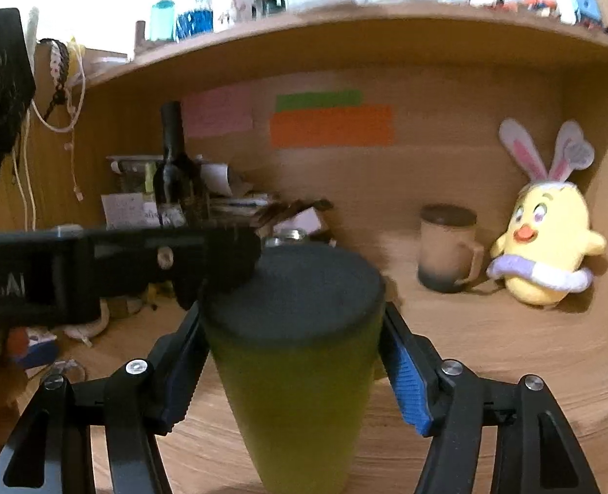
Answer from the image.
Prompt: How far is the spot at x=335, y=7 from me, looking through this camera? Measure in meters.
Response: 0.210 m

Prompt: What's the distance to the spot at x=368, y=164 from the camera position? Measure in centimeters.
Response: 47.5 cm

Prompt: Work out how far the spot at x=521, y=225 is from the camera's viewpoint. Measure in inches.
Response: 13.6 in

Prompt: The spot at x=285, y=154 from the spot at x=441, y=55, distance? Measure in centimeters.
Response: 30.8 cm

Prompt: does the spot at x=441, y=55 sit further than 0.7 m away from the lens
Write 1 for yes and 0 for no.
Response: 0

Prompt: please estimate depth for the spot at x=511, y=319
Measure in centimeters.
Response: 33.3 cm

